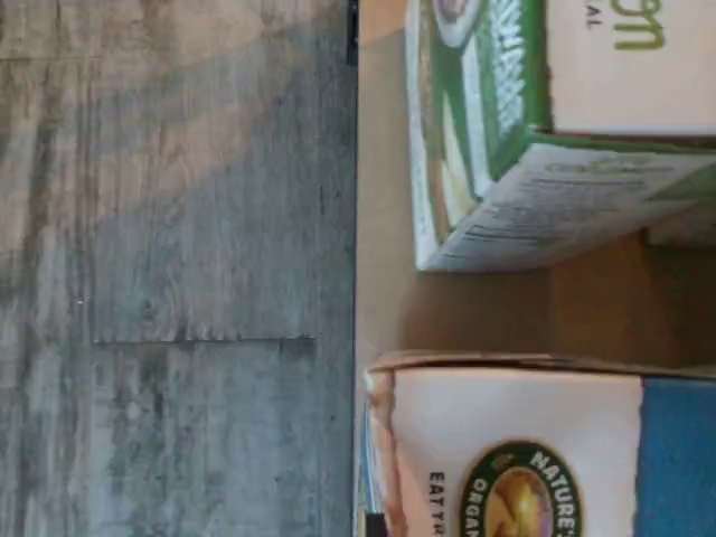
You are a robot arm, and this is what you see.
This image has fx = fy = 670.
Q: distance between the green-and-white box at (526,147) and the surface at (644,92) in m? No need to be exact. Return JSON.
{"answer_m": 0.02}

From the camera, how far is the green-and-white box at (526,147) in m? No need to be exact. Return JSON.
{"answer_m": 0.13}

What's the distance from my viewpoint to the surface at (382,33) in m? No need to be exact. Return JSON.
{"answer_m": 0.34}

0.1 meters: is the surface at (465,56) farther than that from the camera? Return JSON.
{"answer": true}

